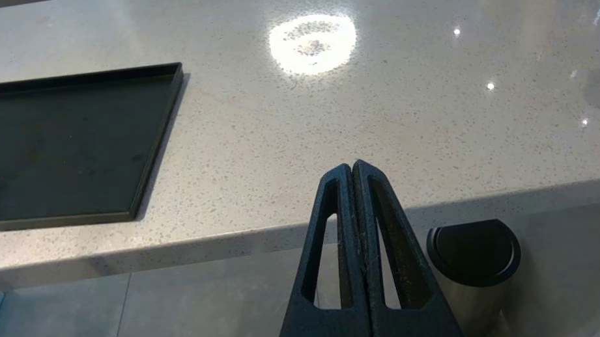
Input: What is the distance between the camera and the steel bin seen at (473,270), in inches?
Output: It's roughly 33.4 inches from the lens.
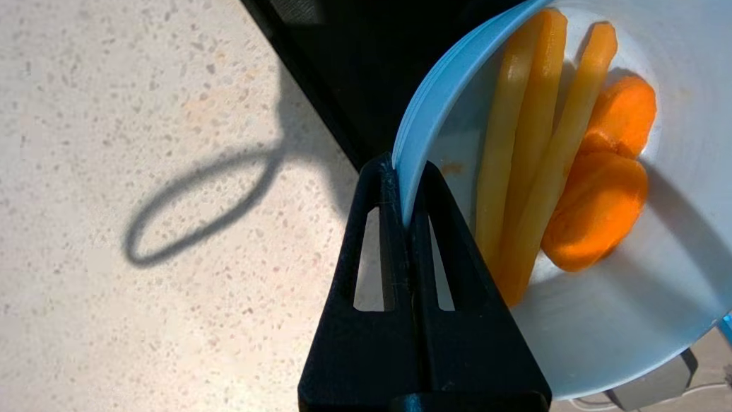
Input: What is the distance between the camera and the scraps seen at (564,167), in inches?
Output: It's roughly 5.7 inches from the lens.
